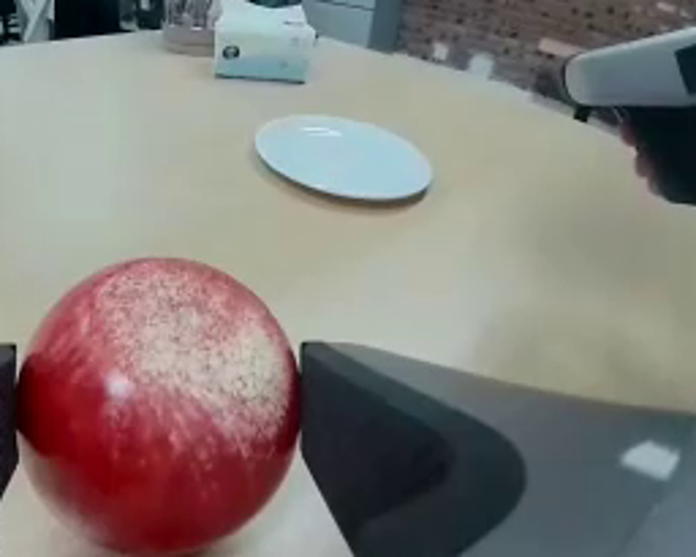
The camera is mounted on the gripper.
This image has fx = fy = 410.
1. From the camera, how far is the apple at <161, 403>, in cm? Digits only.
7.6
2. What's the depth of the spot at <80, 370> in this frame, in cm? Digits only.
7.3
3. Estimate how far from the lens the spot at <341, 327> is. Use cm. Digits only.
22.5
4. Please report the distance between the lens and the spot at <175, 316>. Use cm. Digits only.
8.5
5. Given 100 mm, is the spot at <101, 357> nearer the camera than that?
Yep.
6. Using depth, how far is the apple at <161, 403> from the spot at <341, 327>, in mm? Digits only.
152
